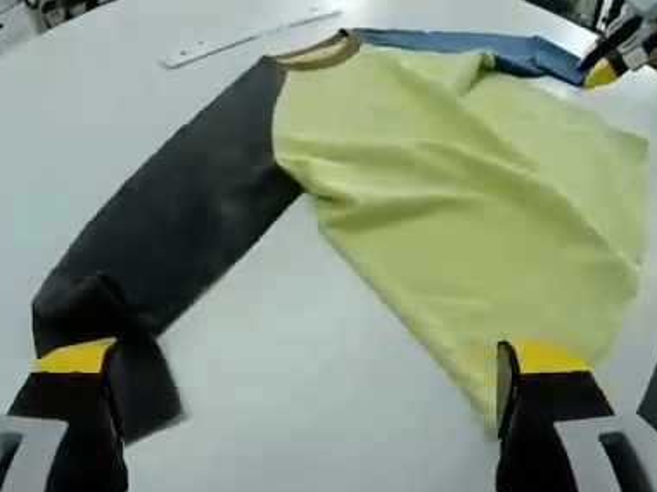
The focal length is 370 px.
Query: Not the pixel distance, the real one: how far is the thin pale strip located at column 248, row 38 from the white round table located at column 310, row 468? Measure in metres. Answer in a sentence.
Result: Going straight from the thin pale strip located at column 248, row 38 to the white round table located at column 310, row 468 covers 0.495 metres.
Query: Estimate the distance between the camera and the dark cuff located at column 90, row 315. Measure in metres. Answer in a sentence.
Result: The estimated depth of the dark cuff located at column 90, row 315 from the camera is 0.179 metres.
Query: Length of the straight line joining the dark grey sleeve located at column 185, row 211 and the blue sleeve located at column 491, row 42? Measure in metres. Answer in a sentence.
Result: Going straight from the dark grey sleeve located at column 185, row 211 to the blue sleeve located at column 491, row 42 covers 0.467 metres.
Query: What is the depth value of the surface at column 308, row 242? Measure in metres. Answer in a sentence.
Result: Measured from the camera, the surface at column 308, row 242 is 0.240 metres away.
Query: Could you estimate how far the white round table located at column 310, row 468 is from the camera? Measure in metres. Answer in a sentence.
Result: Measured from the camera, the white round table located at column 310, row 468 is 0.159 metres away.
